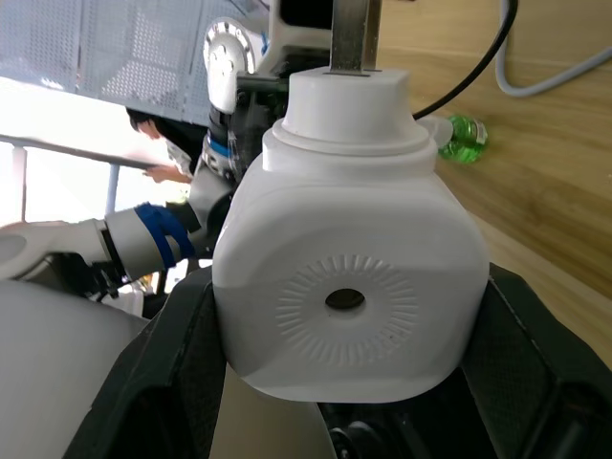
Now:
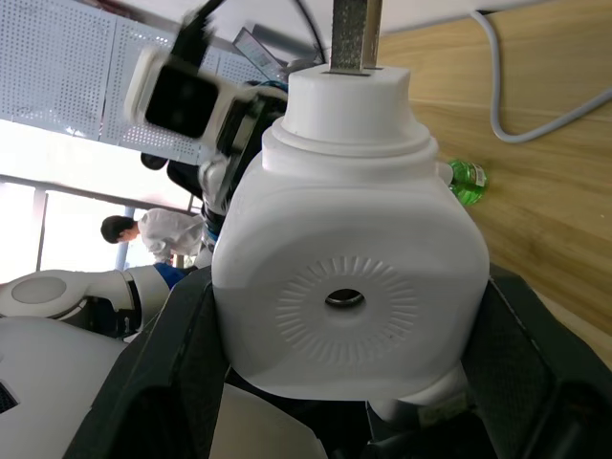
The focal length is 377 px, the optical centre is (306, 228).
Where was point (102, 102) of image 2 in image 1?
[77, 51]
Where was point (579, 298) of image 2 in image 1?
[578, 260]
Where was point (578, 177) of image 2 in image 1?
[585, 134]
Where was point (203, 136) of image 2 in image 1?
moved
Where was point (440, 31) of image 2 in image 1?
out of view
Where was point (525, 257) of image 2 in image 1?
[524, 218]
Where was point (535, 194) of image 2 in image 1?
[538, 152]
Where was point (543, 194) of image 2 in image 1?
[547, 152]
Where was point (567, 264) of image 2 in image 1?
[568, 225]
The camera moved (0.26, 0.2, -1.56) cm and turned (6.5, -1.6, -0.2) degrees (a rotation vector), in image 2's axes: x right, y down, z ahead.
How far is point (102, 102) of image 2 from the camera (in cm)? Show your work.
Match in image 1: (77, 51)
Lens distortion: small
Without the rotation = (77, 51) rotated by (-6.5, 1.6, 0.2) degrees = (101, 102)
Disparity in x = 101 − 102 = -1 px, too small to triangulate
Depth by eye ≈ 129.4 cm
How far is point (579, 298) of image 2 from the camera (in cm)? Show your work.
Match in image 1: (578, 260)
Lens distortion: small
Without the rotation = (578, 260) rotated by (-6.5, 1.6, 0.2) degrees = (599, 306)
Disparity in x = 599 − 579 = 20 px
Pixels from centre = 599 − 306 = 293 px
Depth = (focal length × move right − pixels from centre × move ahead) / disparity = (377 × 0.26 − 293 × (-1.56)) / 20 = (98.02 − (-457.08)) / 20 = 555.1 / 20 = 27.8 cm
